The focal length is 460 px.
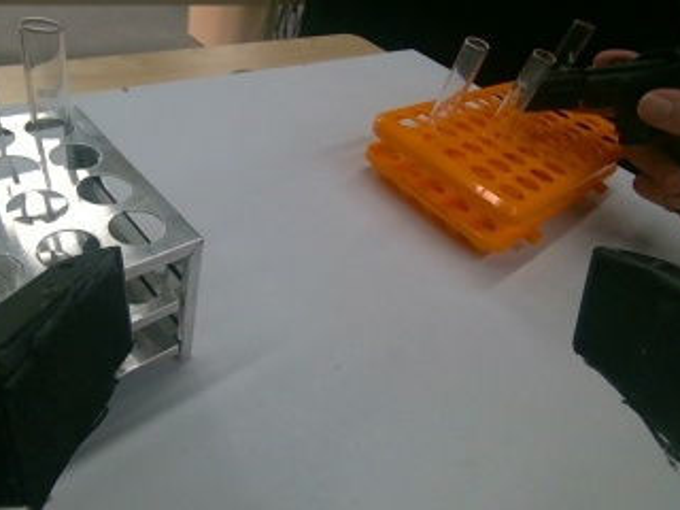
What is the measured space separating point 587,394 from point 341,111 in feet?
0.983

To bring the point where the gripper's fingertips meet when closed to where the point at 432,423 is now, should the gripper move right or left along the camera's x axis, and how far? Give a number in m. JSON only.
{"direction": "right", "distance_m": 0.042}

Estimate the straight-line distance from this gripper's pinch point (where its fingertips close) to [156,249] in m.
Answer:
0.073

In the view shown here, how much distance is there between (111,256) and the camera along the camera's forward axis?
0.264ft

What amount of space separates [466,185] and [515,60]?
3.228 feet

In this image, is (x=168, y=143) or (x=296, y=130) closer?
(x=168, y=143)

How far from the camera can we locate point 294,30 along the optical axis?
165.1 cm

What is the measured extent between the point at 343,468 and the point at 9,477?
6.10 inches

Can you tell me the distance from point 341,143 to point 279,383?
0.235 m

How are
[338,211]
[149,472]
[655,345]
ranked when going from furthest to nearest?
1. [338,211]
2. [149,472]
3. [655,345]

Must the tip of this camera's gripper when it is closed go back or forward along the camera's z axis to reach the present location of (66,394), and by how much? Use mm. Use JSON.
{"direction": "back", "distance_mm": 48}

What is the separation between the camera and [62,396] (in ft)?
0.213

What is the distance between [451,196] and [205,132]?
7.39 inches

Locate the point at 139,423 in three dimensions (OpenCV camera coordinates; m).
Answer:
(-0.081, 0.068, 0.180)

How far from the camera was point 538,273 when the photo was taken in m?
0.330

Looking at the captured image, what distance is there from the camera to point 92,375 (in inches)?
2.86

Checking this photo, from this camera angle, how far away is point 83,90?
379 millimetres

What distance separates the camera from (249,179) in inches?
12.48

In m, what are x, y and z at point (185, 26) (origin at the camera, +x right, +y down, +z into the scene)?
(-0.750, -1.112, 2.181)

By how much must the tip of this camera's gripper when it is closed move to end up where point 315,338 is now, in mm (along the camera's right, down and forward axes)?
(-13, 35, 122)

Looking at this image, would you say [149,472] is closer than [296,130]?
Yes

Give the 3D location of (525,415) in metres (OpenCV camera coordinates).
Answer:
(0.093, 0.081, 0.238)

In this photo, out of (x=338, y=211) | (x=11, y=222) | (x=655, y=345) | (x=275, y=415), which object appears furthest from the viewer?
(x=338, y=211)

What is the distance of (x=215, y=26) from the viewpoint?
6.411 feet

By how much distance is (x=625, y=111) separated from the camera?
321 mm

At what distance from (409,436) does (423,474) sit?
0.67 inches

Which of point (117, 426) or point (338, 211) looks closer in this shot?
point (117, 426)
